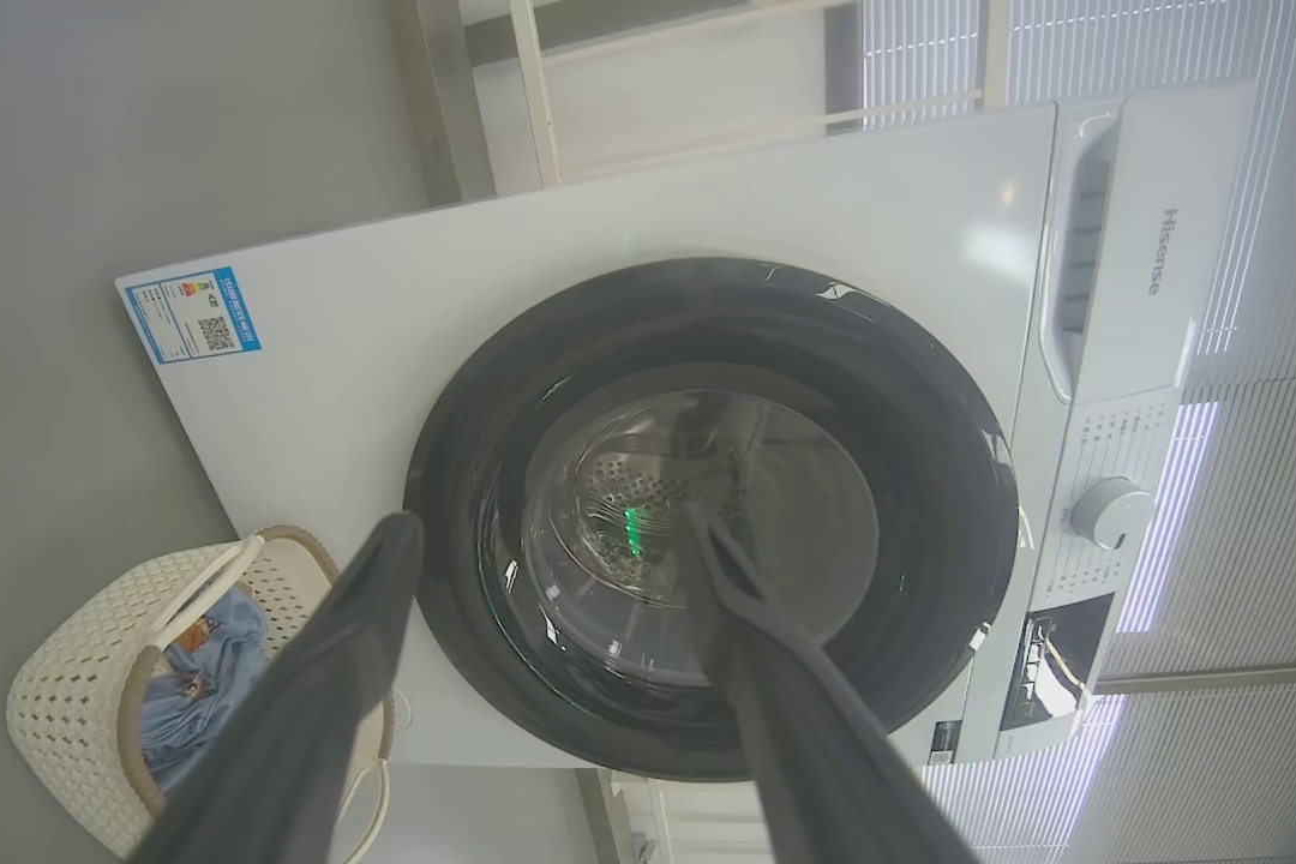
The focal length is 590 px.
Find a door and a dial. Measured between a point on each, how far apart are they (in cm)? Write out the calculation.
Door: at (925, 480), depth: about 42.9 cm
Dial: at (1110, 509), depth: about 44.3 cm
Offset in the image plane: about 15.9 cm
Depth offset = 44.3 - 42.9 = 1.4 cm
Distance = sqrt(offset in the image plane^2 + depth offset^2) = sqrt(15.9^2 + 1.4^2) = 16.0 cm
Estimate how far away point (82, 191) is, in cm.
47.1
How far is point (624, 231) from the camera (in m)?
0.399
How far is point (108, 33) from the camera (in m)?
0.504
